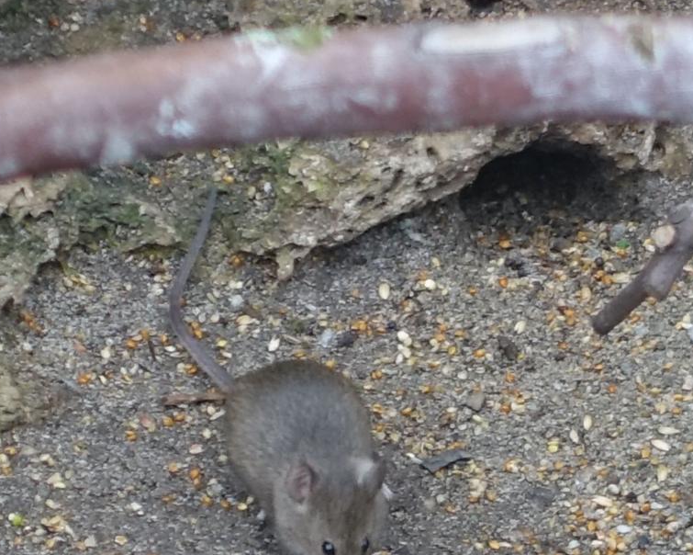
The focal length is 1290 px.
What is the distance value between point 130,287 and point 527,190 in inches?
56.5

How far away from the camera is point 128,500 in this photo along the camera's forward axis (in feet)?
12.4

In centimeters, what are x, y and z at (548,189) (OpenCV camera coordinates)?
(71, -31, 457)

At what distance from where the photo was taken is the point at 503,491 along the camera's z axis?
3870 millimetres

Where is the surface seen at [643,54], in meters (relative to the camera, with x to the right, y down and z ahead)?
(0.22, -0.17, 0.97)

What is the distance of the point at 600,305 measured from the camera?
425cm

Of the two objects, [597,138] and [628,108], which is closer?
[628,108]

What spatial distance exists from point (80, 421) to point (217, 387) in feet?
1.42

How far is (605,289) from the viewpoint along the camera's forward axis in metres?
4.29

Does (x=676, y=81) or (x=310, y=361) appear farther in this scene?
(x=310, y=361)

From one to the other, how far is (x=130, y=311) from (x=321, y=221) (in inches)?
26.8

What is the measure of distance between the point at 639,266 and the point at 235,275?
4.44ft

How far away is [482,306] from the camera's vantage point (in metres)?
4.26

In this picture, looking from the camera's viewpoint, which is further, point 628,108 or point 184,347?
point 184,347

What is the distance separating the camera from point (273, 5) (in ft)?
13.4

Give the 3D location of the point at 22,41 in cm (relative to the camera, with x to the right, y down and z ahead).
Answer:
(-101, -73, 400)

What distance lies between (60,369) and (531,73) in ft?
10.6

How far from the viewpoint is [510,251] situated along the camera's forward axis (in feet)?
14.5

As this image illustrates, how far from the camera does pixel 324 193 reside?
160 inches

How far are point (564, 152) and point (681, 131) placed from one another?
404 millimetres

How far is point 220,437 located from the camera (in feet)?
13.0
